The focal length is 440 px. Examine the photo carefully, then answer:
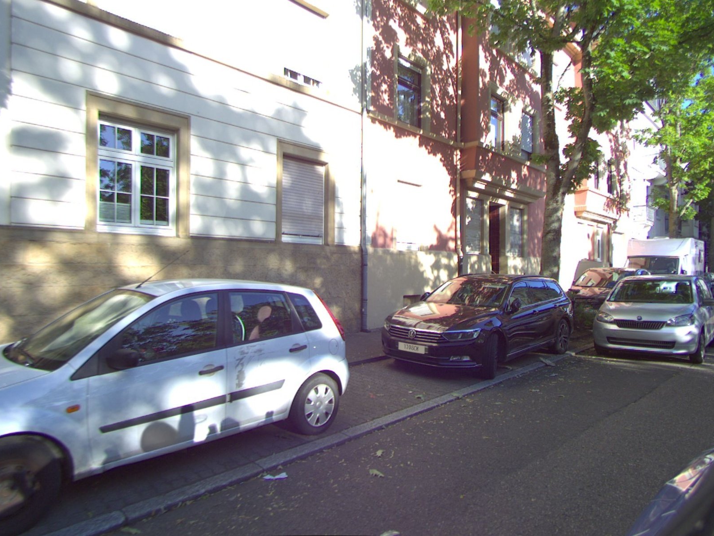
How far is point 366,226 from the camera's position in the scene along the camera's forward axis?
34.1ft

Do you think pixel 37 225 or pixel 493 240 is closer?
pixel 37 225

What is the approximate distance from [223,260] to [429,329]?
369 centimetres

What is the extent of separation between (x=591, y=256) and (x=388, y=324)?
18793mm

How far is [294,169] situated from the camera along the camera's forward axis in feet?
29.9

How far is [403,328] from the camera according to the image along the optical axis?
7024mm

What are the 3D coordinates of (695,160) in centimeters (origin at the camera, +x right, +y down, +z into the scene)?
(1543, -473, 2143)

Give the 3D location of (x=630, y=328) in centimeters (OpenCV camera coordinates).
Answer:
(481, 103, 822)

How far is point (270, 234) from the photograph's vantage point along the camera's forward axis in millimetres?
8461

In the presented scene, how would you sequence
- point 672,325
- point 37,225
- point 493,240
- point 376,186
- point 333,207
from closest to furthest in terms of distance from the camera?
point 37,225, point 672,325, point 333,207, point 376,186, point 493,240

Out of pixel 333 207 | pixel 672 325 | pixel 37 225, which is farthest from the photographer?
pixel 333 207

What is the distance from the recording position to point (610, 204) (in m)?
22.7

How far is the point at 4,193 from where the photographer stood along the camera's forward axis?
5.43 m

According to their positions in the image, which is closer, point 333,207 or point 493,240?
point 333,207

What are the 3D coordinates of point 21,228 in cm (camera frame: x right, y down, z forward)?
(-440, -50, 549)

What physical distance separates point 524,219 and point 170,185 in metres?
13.6

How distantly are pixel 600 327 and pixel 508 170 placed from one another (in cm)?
728

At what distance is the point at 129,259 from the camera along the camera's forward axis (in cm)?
646

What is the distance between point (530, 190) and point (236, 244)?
11.9 meters

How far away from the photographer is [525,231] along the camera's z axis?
16972 mm

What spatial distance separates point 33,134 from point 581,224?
2187cm

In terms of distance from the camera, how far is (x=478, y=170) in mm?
13157

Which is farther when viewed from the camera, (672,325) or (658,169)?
(658,169)
